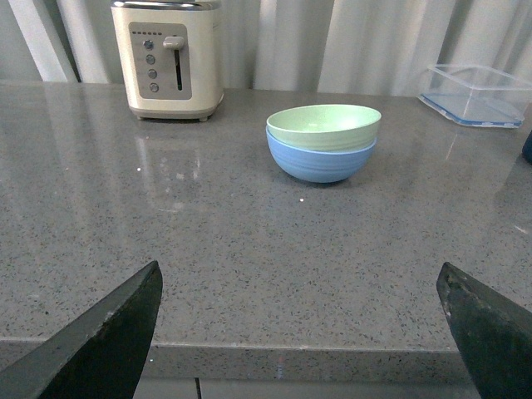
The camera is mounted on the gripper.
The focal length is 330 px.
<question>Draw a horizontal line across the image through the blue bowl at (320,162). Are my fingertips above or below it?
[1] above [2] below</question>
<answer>2</answer>
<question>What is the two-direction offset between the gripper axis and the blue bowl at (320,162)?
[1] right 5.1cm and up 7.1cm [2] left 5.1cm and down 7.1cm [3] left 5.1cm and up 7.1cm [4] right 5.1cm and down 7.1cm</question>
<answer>4</answer>
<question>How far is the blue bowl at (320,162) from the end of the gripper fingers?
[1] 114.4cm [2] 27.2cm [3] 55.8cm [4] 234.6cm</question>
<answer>2</answer>
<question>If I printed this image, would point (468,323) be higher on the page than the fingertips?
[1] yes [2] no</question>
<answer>2</answer>
